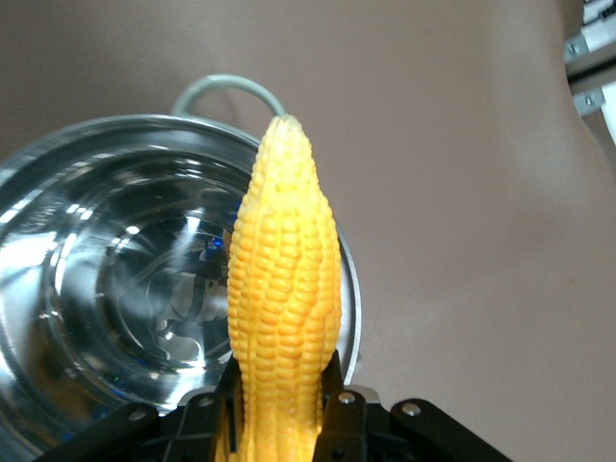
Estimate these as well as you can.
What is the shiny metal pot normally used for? Cooking food
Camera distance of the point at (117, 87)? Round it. 33 cm.
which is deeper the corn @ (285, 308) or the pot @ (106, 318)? The pot.
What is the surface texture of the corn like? Bumpy, with rows of kernels
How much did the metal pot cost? I can't tell from the photo how much the pot cost.
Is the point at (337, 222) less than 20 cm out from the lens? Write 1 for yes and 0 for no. 0
